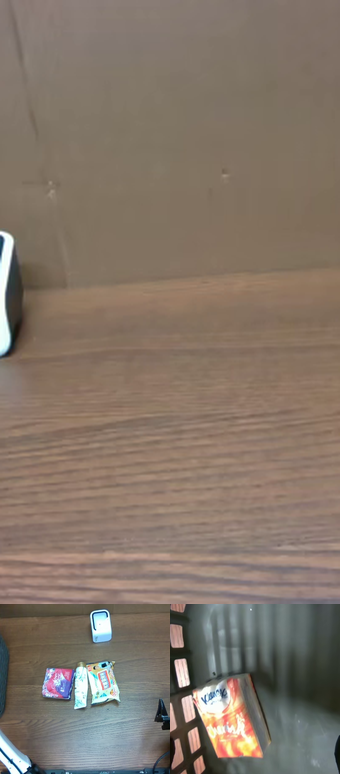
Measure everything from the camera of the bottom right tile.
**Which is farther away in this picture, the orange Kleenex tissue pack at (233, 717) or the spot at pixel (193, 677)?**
the spot at pixel (193, 677)

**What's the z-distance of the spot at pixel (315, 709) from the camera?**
5.4 inches

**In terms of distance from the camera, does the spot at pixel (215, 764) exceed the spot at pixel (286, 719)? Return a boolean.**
true

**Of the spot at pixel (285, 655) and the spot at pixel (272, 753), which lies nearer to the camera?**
the spot at pixel (285, 655)

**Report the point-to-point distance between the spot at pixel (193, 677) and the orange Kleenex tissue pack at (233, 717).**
2.4 inches

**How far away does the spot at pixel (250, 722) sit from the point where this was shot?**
5.1 inches

